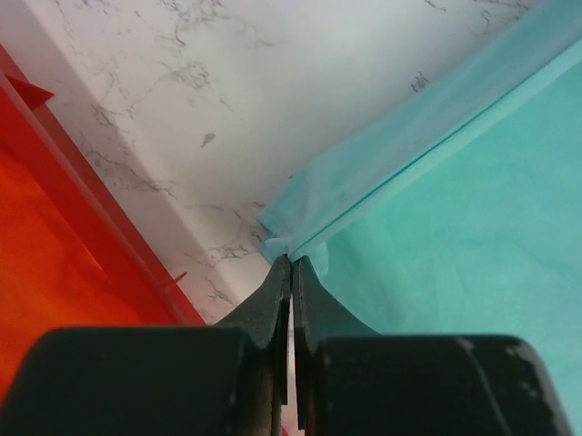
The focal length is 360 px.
Which lies at a shorter distance from the camera: the spot at (24, 69) or the spot at (118, 272)? spot at (118, 272)
Which lies at a shorter distance from the camera: the spot at (476, 329) or the spot at (285, 259)? spot at (285, 259)
The spot at (123, 189) — depth? In centimetres, please. Digits only. 24.6
Estimate the camera's range to the spot at (448, 250). In centimetres, please. Digits only. 25.9
